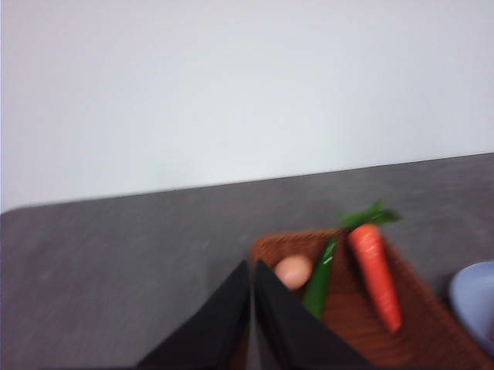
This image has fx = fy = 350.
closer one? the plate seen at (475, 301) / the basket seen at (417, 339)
It's the basket.
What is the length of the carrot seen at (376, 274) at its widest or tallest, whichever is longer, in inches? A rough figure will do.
5 in.
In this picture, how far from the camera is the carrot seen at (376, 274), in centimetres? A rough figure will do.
The camera is 46 cm from the carrot seen at (376, 274).
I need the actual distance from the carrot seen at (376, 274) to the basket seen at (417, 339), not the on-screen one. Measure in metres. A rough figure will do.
I'd say 0.09 m.
